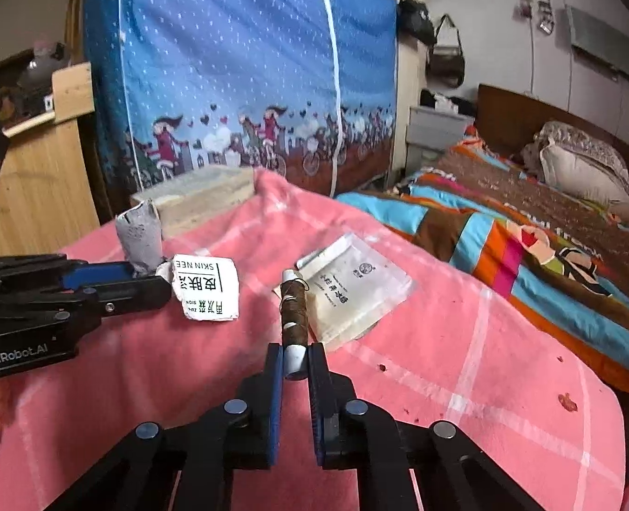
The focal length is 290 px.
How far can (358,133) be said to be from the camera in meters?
1.238

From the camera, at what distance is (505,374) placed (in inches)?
5.14

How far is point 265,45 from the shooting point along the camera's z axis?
705mm

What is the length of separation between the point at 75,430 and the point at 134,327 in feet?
0.261

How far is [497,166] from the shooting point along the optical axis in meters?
1.317

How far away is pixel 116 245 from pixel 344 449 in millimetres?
293

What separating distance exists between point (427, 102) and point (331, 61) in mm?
1252

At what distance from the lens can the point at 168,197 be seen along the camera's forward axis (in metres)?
0.259

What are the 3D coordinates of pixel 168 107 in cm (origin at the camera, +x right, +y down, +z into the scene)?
(-36.1, -38.8, 59.4)

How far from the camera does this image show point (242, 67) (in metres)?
0.687

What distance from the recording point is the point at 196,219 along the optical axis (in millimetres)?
271

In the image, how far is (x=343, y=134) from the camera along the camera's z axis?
45.33 inches

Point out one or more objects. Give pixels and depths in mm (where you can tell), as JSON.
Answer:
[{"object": "flat white sachet", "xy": [354, 292], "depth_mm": 163}, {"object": "white printed label", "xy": [207, 288], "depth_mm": 137}, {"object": "brown thread spool", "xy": [292, 309]}]

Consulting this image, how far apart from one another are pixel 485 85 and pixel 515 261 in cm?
208.9

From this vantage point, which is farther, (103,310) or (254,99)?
(254,99)

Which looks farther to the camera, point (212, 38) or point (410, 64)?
point (410, 64)

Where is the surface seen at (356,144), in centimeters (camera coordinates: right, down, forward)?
(20.2, -51.8, 126.3)

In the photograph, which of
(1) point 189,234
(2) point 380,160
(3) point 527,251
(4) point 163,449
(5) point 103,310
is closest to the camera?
(4) point 163,449
